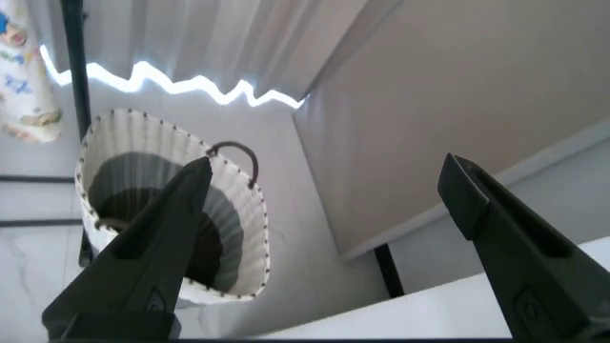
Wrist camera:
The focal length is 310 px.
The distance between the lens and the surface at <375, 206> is 1.2 meters.
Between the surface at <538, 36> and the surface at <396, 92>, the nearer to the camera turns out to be the surface at <538, 36>.
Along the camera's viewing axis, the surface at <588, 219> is 0.7 meters out.
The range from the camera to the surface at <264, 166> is 1.4 meters.
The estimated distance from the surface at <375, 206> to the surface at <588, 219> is 0.6 meters.
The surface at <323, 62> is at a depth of 1.5 meters.
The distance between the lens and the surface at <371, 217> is 1.2 meters.
